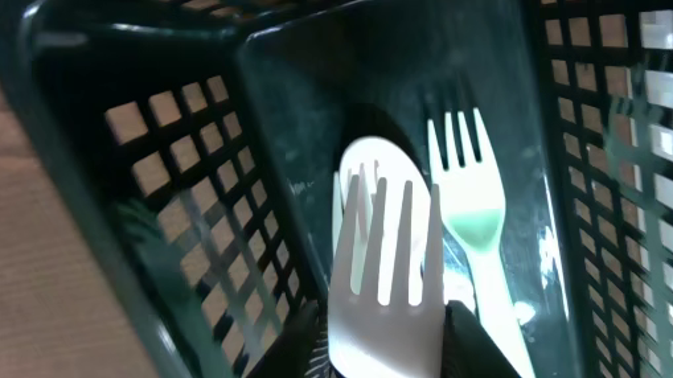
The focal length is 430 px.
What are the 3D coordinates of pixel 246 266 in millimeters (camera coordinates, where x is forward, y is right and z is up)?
(132, -27, -23)

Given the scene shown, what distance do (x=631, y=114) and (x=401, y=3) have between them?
0.264ft

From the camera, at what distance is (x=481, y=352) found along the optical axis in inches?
2.63

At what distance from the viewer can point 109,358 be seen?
0.216 metres

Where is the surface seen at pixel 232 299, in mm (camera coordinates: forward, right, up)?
(122, -28, -30)

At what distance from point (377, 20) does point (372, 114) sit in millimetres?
33

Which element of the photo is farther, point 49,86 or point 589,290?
point 589,290

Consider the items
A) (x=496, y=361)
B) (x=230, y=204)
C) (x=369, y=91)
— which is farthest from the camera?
(x=369, y=91)

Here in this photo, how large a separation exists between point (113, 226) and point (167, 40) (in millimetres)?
52

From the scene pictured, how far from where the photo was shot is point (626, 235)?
0.117m

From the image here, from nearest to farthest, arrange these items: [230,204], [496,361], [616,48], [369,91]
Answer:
[496,361] < [616,48] < [230,204] < [369,91]

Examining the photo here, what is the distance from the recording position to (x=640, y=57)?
3.54 inches

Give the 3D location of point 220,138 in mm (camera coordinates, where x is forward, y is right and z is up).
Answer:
(133, -35, 16)

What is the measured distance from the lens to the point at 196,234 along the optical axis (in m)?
0.114

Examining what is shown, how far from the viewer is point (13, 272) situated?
0.204 metres

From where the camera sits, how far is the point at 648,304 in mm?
116

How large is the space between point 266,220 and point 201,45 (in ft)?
0.195

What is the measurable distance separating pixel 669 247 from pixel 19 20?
145 mm

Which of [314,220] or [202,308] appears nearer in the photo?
[202,308]

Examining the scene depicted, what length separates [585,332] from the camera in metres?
0.174

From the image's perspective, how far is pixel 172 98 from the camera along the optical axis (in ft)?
0.377

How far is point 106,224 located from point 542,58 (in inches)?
5.27
